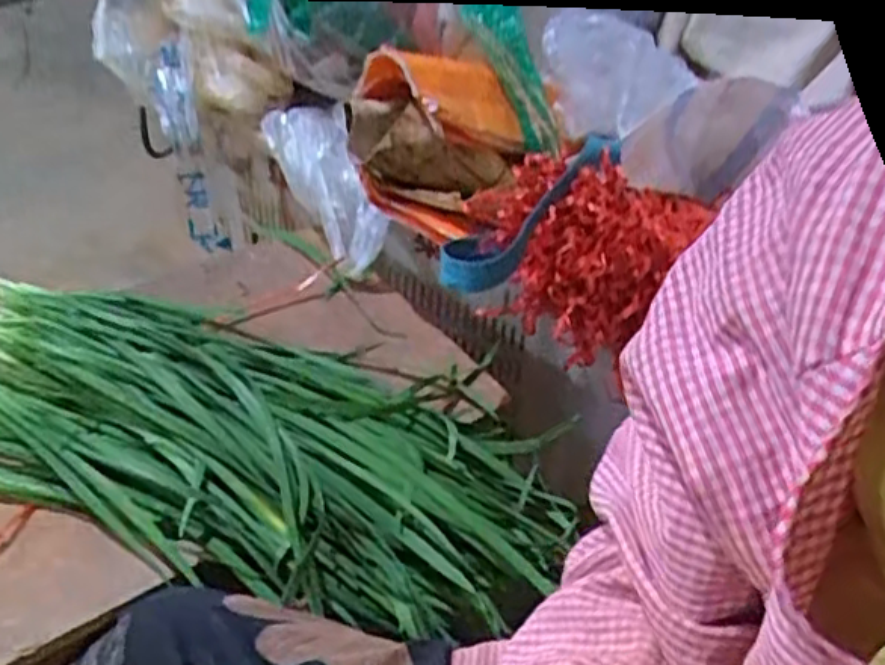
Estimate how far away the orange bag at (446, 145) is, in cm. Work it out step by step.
Edge pixels: (435, 55), (435, 245)
Actual size ≈ 16.8 cm
Size in pixels = 245 - 55 = 190 px
Focal length ≈ 900 px
Distance = focal length · actual size / size in pixels = 900 · 16.8 / 190 = 79.6 cm
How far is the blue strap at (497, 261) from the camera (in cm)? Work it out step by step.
Edge pixels: (440, 282), (621, 145)
Actual size ≈ 17.3 cm
Size in pixels = √((621 - 440)² + (282 - 145)²) = 227 px
Distance = focal length · actual size / size in pixels = 900 · 17.3 / 227 = 68.6 cm
